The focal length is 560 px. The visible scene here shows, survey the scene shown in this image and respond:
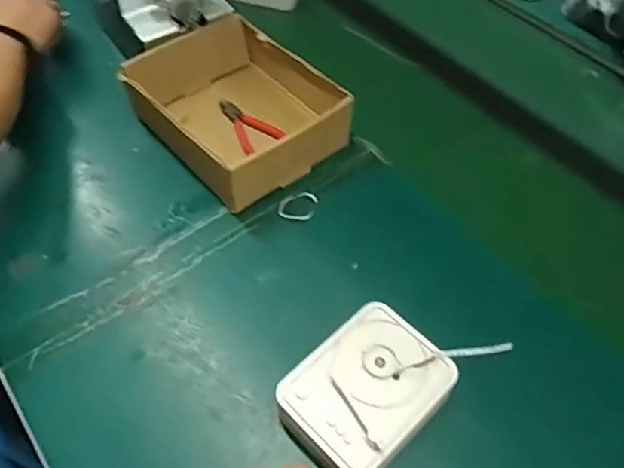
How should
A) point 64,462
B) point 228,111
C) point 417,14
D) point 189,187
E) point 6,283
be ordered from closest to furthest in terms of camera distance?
point 64,462 < point 6,283 < point 189,187 < point 228,111 < point 417,14

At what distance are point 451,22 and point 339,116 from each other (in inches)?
17.63

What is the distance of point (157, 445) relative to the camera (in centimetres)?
46.0

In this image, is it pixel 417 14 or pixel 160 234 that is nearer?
pixel 160 234

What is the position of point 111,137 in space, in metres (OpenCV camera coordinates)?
(-0.243, -0.117, 0.679)

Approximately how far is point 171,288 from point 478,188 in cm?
36.3

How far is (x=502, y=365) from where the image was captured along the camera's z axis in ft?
1.953

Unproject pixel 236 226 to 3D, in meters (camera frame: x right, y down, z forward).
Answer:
(-0.080, -0.008, 0.593)

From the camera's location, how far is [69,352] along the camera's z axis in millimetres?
507

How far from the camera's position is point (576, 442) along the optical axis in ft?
1.740

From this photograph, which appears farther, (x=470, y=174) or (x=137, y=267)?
(x=470, y=174)

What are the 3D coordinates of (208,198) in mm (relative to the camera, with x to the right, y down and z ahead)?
(-112, -38, 605)

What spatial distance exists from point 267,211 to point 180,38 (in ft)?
0.779

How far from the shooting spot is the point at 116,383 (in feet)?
1.609

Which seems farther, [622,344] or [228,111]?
[228,111]

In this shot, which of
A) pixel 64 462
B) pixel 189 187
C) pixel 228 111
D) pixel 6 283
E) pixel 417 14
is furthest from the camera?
pixel 417 14

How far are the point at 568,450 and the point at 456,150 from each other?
1.112 ft

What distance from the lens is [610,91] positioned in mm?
824

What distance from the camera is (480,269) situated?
63.7 cm

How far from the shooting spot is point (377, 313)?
481mm

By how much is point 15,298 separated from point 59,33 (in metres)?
0.412

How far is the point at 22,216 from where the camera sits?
60.2 cm

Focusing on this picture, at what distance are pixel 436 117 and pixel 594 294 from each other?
10.43 inches
